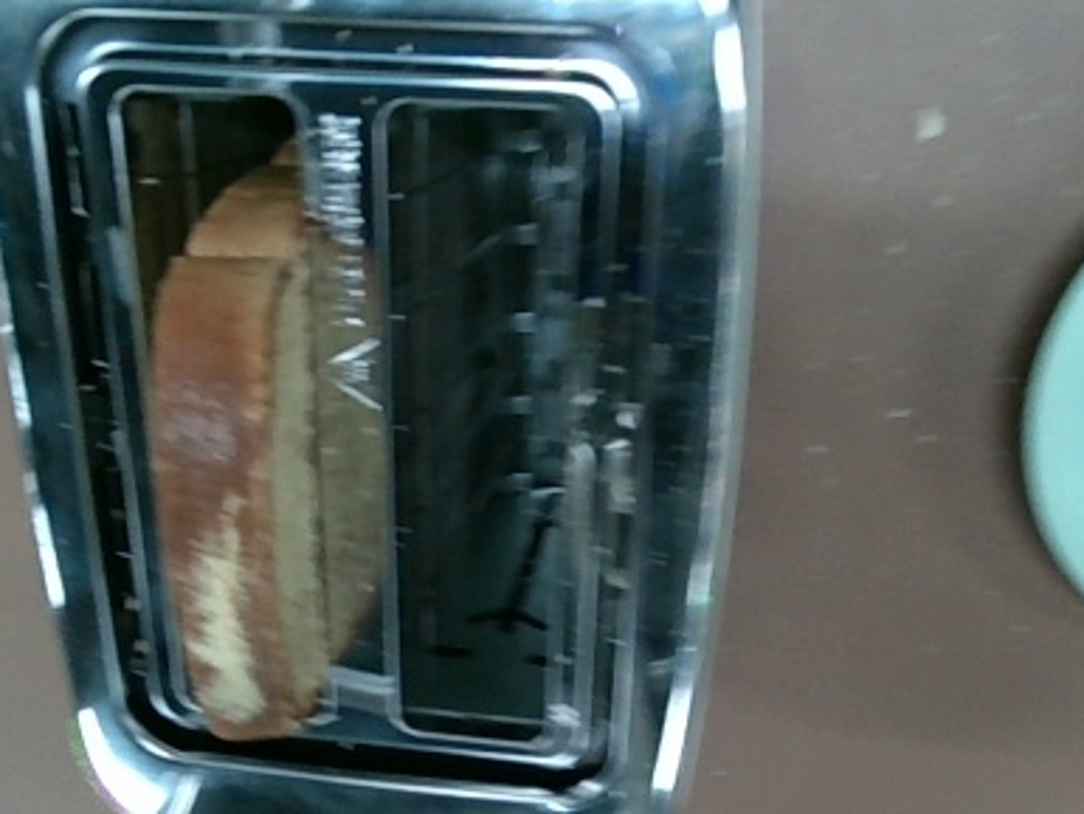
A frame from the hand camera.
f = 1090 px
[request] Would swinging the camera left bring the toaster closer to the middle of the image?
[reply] yes
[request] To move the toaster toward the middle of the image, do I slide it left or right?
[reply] right
